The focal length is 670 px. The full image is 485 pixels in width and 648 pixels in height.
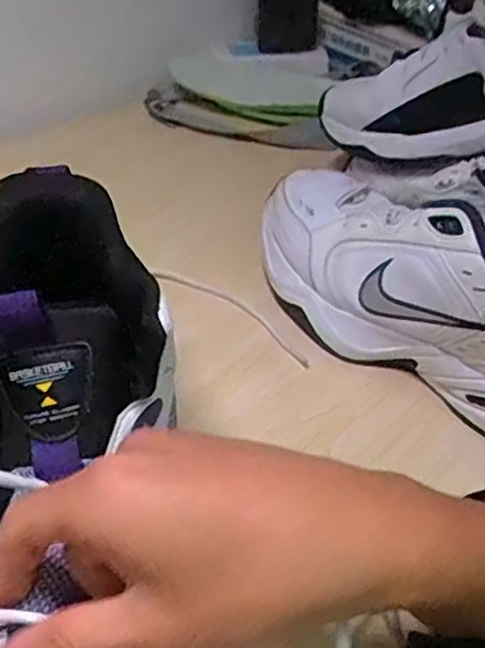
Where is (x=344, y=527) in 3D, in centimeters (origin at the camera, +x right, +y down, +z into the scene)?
(3.1, 6.1, 19.7)

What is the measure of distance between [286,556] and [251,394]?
224mm

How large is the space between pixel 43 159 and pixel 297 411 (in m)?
0.37

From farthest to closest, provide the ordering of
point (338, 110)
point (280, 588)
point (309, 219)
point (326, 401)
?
point (338, 110) > point (309, 219) > point (326, 401) > point (280, 588)

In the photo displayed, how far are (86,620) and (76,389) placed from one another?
0.326ft

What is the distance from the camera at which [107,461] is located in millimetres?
210

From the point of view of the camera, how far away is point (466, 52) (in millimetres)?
417

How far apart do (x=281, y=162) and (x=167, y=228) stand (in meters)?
0.12

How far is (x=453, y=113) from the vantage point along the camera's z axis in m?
0.46

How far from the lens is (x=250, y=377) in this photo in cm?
42.5

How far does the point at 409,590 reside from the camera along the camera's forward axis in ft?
0.65

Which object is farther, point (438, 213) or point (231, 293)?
point (231, 293)

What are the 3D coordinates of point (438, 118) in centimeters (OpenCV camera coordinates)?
(13.5, -14.1, 46.6)

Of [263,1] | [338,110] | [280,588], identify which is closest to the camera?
[280,588]

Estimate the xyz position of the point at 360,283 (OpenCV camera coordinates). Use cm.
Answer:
(7.3, -2.5, 40.9)

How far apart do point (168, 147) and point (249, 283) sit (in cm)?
20.2

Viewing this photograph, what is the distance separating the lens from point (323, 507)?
202mm

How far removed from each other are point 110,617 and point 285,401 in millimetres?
225

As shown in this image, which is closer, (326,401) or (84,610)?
(84,610)

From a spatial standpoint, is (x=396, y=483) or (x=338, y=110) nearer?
(x=396, y=483)

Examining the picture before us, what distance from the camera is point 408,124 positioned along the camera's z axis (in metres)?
0.48

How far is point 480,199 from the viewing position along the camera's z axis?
15.99 inches

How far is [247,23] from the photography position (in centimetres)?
73.9
